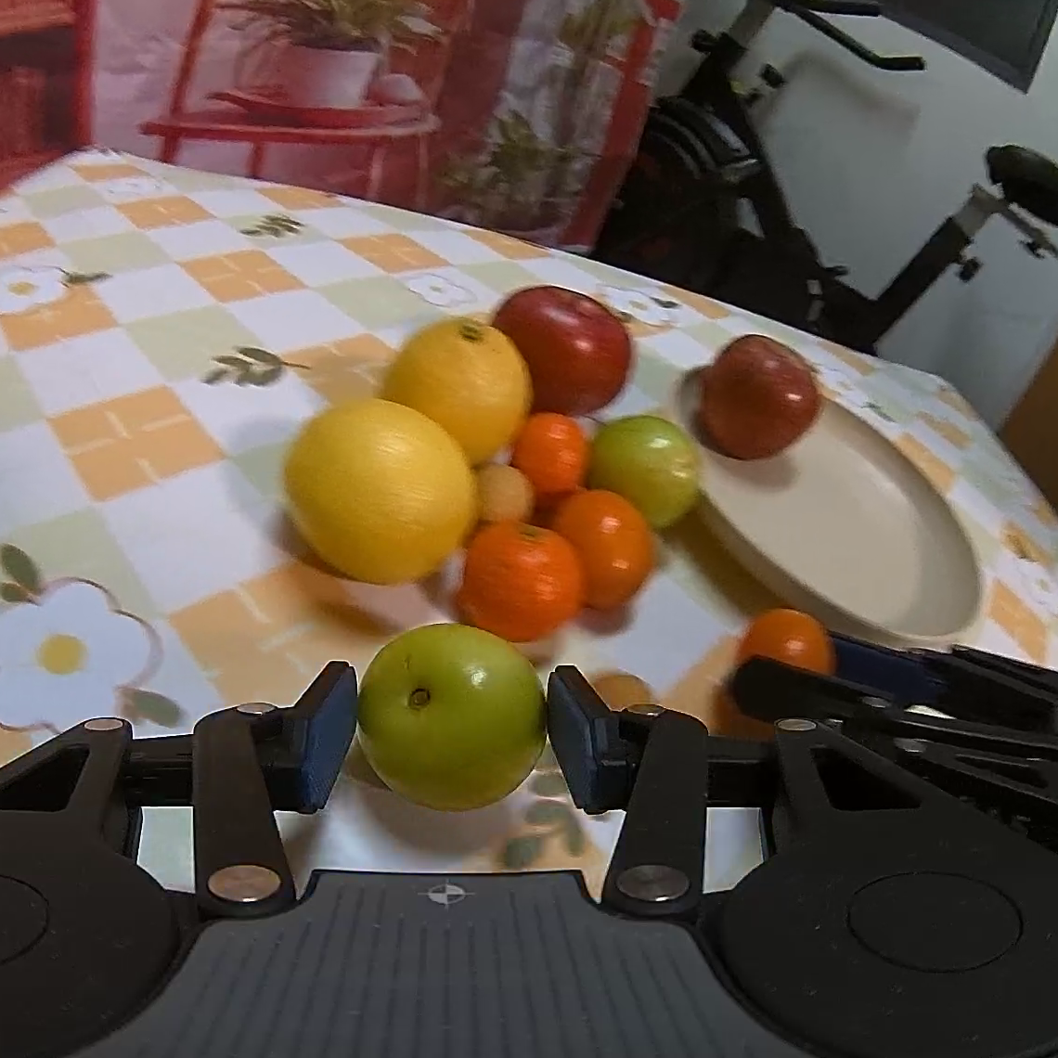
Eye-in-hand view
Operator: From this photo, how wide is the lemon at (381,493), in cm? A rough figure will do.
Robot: roughly 6 centimetres
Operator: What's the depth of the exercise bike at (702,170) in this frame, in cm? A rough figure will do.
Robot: About 120 centimetres from the camera.
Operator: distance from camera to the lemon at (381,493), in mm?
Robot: 195 millimetres or so.
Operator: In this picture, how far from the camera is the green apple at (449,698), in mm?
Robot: About 140 millimetres from the camera.
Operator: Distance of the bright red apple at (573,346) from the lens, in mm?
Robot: Looks like 280 millimetres.
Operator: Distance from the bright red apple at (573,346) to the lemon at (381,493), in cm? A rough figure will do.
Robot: Close to 13 centimetres.
